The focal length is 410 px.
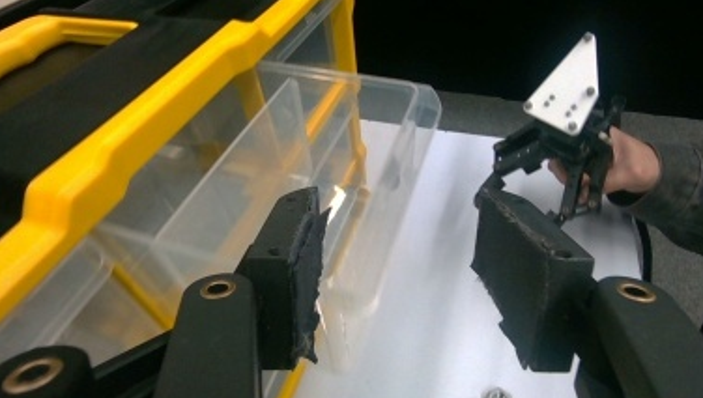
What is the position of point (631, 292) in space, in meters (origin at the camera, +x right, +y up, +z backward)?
(0.047, -0.016, -0.066)

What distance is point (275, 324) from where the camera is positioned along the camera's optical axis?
8.0 centimetres

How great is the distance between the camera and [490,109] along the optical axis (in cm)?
147.6

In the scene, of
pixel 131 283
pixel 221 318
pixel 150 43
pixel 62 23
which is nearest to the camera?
pixel 221 318

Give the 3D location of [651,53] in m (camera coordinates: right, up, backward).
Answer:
(0.935, 0.455, -1.219)

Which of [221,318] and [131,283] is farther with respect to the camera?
[131,283]

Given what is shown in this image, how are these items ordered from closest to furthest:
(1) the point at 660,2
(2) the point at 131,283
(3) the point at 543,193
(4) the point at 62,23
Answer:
(2) the point at 131,283
(4) the point at 62,23
(3) the point at 543,193
(1) the point at 660,2

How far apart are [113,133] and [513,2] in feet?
4.35

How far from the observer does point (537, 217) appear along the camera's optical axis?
84mm

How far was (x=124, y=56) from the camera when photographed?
192 millimetres

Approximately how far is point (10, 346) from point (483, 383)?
0.36 metres

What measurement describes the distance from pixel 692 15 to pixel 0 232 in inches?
61.51

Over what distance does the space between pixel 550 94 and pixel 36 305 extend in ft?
1.18

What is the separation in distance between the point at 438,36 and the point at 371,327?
1169 mm

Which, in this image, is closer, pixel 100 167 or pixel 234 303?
pixel 234 303

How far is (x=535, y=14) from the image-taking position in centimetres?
120.7

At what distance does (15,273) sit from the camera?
121 mm

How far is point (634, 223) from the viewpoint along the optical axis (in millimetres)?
484

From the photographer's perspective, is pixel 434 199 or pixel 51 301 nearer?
pixel 51 301

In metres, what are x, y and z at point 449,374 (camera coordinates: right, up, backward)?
(0.094, -0.167, -0.384)

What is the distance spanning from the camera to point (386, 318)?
429mm

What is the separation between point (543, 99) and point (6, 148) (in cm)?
35.2

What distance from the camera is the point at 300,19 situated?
0.813 ft
